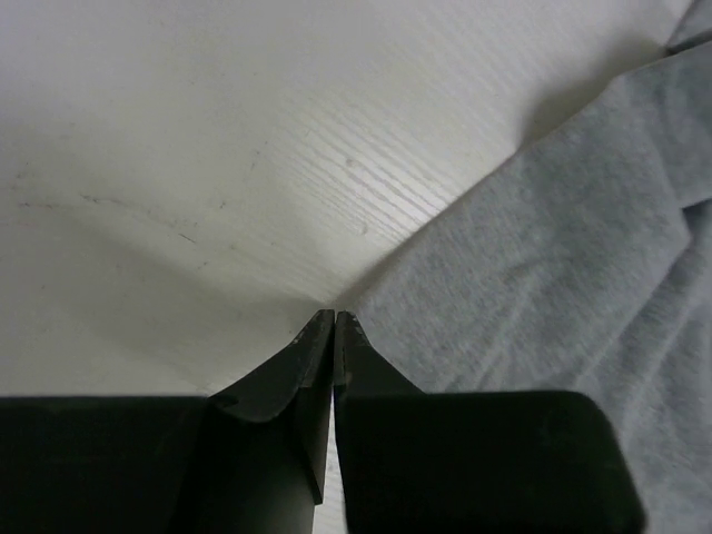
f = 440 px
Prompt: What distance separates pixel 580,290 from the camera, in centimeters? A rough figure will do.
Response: 19

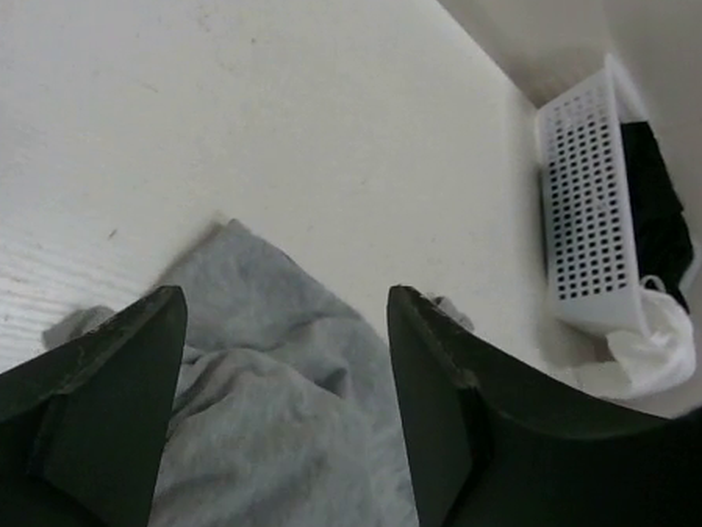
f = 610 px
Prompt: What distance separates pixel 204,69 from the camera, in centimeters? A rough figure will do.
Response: 35

